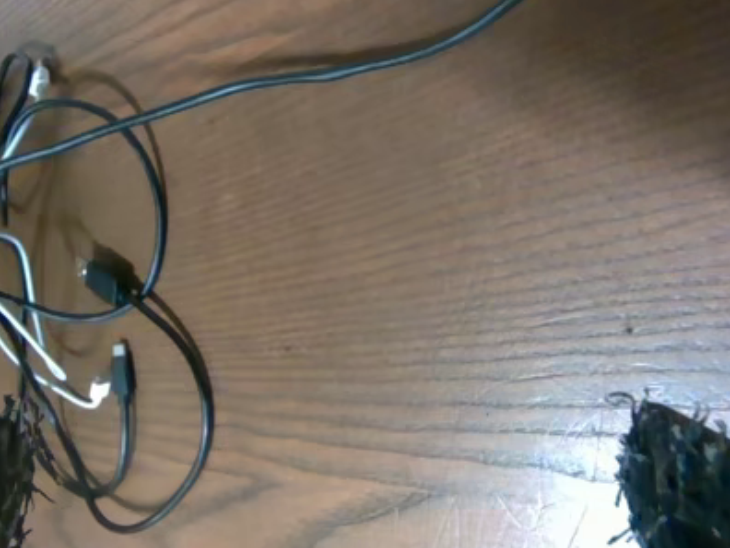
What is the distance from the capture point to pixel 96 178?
0.32m

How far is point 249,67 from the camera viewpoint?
24.7 cm

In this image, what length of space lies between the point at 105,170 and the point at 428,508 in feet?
0.77

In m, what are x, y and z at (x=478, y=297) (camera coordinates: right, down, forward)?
(0.037, 0.008, 0.201)

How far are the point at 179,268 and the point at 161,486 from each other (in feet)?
0.39

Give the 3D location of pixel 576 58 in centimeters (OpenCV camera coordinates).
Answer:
(6.1, -6.3, 17.6)

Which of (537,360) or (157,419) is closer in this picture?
(537,360)

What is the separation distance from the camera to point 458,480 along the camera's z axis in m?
0.21

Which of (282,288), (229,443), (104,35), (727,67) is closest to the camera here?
(727,67)

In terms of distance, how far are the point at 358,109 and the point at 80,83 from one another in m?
0.19

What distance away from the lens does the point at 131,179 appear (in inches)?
11.82

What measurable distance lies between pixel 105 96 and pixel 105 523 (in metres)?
0.24

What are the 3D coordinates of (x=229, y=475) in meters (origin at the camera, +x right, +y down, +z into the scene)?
(-0.064, 0.094, 0.278)

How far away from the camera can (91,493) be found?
35.1 cm

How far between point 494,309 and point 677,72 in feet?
0.28

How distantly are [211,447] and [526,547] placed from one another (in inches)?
5.91

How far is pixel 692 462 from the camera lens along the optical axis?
0.278 feet

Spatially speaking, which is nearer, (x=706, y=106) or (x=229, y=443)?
(x=706, y=106)

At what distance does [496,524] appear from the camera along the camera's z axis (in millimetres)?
205

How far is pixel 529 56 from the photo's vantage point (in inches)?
7.21

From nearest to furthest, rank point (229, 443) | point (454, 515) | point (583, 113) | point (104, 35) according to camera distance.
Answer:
point (583, 113) → point (454, 515) → point (229, 443) → point (104, 35)

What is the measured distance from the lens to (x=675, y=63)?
16.3 cm

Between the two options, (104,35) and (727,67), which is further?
(104,35)
